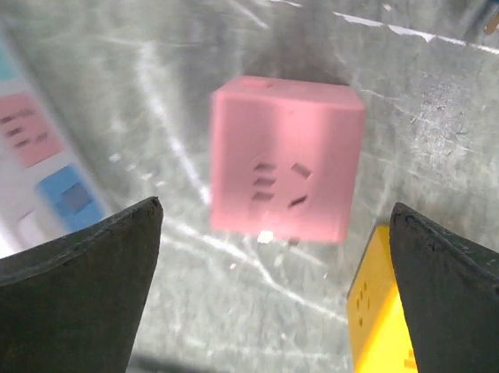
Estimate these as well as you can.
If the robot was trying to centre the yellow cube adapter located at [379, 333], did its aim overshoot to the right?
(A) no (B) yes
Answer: (A) no
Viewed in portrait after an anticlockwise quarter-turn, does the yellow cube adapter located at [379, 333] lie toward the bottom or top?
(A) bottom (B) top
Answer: (B) top
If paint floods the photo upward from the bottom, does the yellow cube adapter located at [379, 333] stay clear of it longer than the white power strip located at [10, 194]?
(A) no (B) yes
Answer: (A) no
